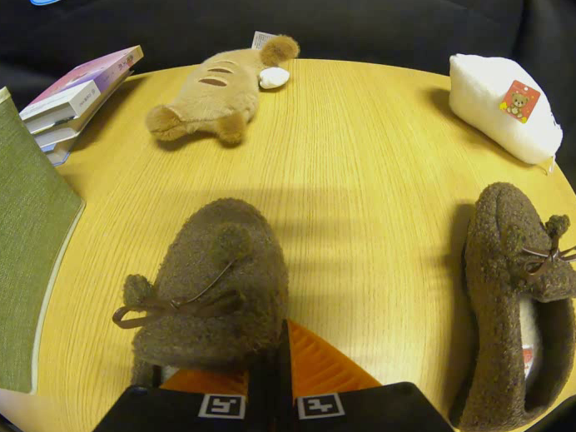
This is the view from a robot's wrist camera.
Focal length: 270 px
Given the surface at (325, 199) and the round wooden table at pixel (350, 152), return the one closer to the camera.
The surface at (325, 199).

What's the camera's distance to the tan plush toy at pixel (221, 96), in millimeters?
263 millimeters.

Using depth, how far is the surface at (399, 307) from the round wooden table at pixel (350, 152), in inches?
7.2 inches.

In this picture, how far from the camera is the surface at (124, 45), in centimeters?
43.4 centimeters.

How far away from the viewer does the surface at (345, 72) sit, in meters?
0.415 meters.

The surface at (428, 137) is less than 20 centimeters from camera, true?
No.

